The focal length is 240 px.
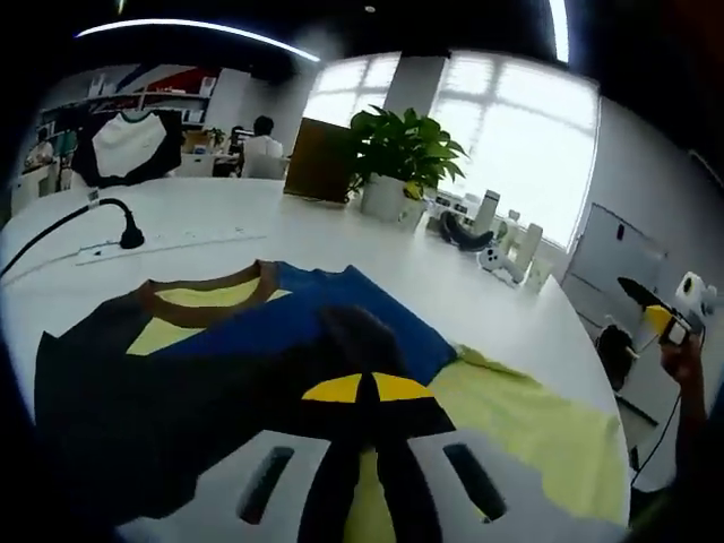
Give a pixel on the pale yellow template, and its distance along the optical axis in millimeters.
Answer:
(532, 419), 134 millimeters

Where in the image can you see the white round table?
[339,243]

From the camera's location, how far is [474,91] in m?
1.773

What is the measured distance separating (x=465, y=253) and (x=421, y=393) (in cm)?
61.4

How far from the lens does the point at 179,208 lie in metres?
0.331

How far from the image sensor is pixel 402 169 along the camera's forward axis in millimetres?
657

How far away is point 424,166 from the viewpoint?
65.6 cm

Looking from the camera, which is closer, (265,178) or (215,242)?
(215,242)

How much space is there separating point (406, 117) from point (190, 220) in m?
0.667

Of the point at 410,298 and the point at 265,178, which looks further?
the point at 265,178

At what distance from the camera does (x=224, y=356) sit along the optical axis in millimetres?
119

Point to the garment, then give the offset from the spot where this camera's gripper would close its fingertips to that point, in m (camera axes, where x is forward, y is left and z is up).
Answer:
[226,346], offset (0.004, 0.090, 0.000)

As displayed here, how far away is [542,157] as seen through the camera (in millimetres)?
1546

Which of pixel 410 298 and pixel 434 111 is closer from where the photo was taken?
pixel 410 298

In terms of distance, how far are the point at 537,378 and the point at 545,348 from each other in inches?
3.63

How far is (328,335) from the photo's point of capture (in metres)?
0.165

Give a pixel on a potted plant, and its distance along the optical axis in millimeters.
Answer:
(402, 170), 662 millimeters

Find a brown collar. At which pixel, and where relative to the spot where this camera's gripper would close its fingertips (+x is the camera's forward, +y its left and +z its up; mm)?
(204, 308), offset (23, 124, 20)

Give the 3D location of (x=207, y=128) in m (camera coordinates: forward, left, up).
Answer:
(3.077, 3.033, 2.617)

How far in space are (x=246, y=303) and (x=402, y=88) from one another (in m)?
3.016

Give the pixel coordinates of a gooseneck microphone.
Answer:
[130,235]

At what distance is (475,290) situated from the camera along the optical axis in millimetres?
386

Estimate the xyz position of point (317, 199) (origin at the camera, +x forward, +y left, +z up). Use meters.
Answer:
(0.721, 0.167, 0.219)
